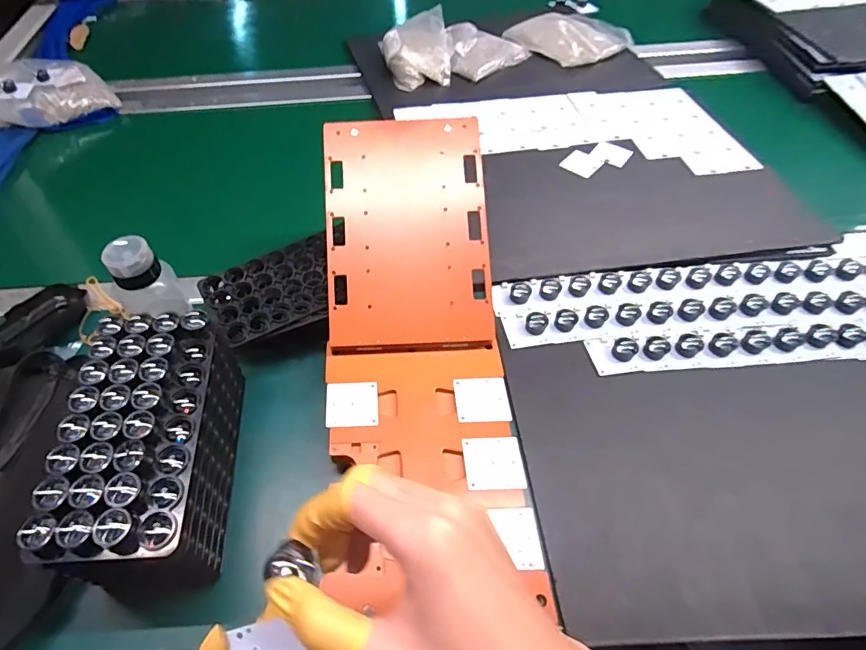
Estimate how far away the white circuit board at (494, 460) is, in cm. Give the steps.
Opposite edges: (464, 463), (523, 463)
Actual span: about 5.0 cm
Apparent span = 523 - 464 = 59 px
Focal length: about 470 px
Distance = focal length * actual span / apparent span = 470 * 5.0 / 59 = 39.8 cm
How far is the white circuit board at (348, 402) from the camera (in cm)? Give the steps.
Opposite edges: (325, 405), (378, 405)
Actual span: about 4.9 cm
Apparent span = 378 - 325 = 53 px
Distance = focal length * actual span / apparent span = 470 * 4.9 / 53 = 43.5 cm
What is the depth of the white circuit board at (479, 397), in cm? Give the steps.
Opposite edges: (454, 401), (509, 401)
Actual span: about 5.0 cm
Apparent span = 509 - 454 = 55 px
Distance = focal length * actual span / apparent span = 470 * 5.0 / 55 = 42.7 cm
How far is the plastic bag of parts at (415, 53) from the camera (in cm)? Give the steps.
Opposite edges: (429, 9), (447, 86)
Actual span: about 14.1 cm
Apparent span = sqrt((447 - 429)^2 + (86 - 9)^2) = 79 px
Distance = focal length * actual span / apparent span = 470 * 14.1 / 79 = 83.9 cm
